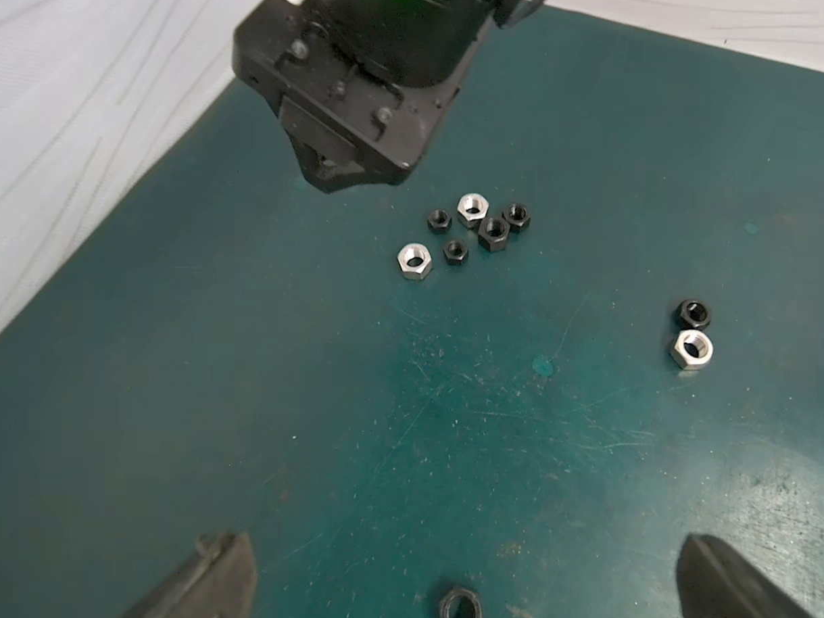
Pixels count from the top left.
Is the gripper going to be short of the lone black nut at [460, 613] even after moving 2 in in the direction it points? Write 1 for yes and 0 for no. 1
distance left right from fingers to the lone black nut at [460, 613], in inches? 0.1 to the left
How much higher or lower than the tool line is the lone black nut at [460, 613], as seen by the wrist camera, in inches? 6.7 down
